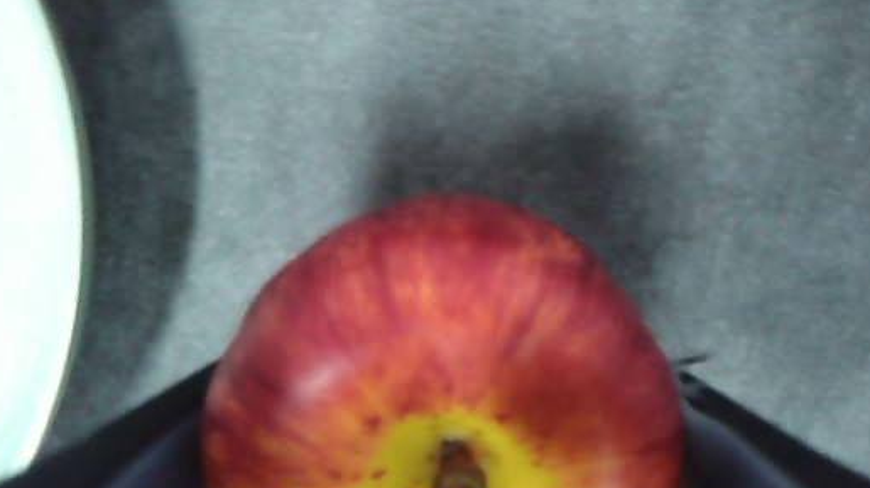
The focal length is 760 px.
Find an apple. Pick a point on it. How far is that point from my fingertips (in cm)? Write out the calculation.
Where the fingertips would meet: pixel (448, 379), depth: about 13.4 cm
Apple: pixel (441, 399), depth: about 9.1 cm
Ahead = object depth - fingertip depth = 9.1 - 13.4 = -4.3 cm
Right of the fingertips: about -0.1 cm
Down from the fingertips: about -0.6 cm
Distance = sqrt(ahead^2 + right^2 + down^2) = sqrt((-4.3)^2 + (-0.1)^2 + (-0.6)^2) = 4.3 cm
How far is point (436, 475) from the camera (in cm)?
9.3
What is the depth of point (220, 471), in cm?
9.8
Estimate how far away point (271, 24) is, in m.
0.165
